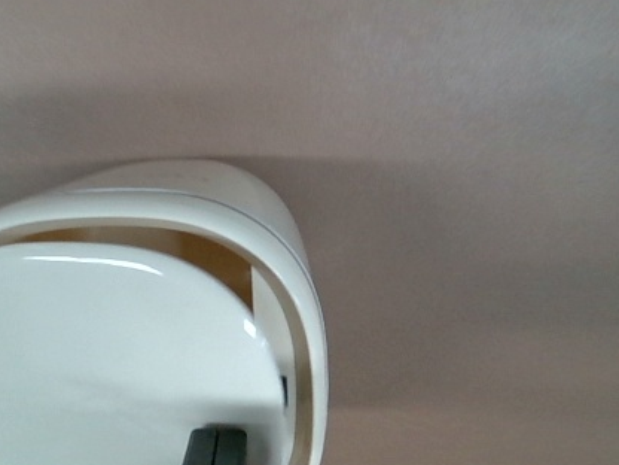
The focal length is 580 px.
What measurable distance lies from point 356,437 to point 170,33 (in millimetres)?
246

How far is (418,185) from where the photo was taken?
0.991 ft

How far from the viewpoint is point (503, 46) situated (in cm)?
28.7

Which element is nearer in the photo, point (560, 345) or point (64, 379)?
point (64, 379)

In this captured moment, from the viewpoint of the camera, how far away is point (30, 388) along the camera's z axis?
0.169 metres

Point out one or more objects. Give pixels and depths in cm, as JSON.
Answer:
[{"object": "glossy white lid", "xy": [75, 368], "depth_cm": 16.8}]

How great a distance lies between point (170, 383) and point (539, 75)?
23.1cm

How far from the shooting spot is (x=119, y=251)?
0.162 metres

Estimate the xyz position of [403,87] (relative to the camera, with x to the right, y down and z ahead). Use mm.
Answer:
(46, -71, 289)

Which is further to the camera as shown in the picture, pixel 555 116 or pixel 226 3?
pixel 555 116

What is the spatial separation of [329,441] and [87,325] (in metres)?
0.215

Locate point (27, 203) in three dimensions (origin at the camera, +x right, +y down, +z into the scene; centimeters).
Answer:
(-9.0, -0.9, 17.6)

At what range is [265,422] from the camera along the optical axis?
6.65 inches

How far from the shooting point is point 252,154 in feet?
0.964

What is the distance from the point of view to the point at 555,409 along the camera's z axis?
1.113ft

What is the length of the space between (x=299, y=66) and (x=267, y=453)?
187 mm

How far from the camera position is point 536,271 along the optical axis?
0.317 m

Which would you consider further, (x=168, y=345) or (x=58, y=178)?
(x=58, y=178)
